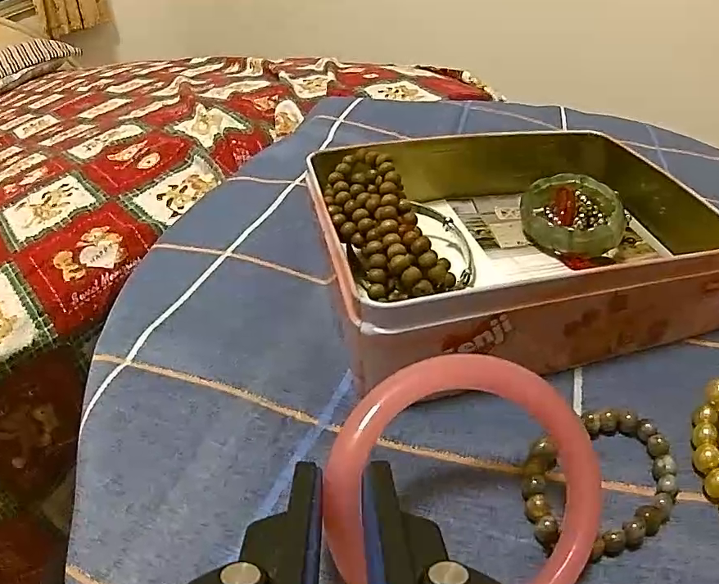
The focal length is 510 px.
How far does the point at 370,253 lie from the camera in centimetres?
21.4

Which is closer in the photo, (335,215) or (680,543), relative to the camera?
(680,543)

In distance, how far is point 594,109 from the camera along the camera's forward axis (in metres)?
1.280

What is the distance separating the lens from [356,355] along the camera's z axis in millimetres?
182

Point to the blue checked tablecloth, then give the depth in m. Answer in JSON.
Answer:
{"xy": [210, 373], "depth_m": 0.194}

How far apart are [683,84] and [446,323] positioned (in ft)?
4.448

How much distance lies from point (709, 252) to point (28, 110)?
1.172 meters

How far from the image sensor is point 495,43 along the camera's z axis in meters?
1.366

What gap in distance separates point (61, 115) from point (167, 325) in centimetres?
73.5

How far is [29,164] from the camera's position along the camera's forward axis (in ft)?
1.547

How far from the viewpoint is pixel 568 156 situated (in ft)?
1.013

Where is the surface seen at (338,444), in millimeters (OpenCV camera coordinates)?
(-5, 38, 122)

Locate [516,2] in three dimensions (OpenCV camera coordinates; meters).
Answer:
(0.460, -0.856, 1.247)

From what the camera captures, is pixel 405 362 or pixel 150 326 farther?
pixel 150 326

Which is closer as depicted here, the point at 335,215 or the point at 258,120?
the point at 335,215

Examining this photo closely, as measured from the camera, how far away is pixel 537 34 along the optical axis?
1.266 m

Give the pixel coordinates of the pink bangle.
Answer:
[496, 385]

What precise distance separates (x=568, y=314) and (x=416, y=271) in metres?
0.063

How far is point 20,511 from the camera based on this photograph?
28.4 centimetres
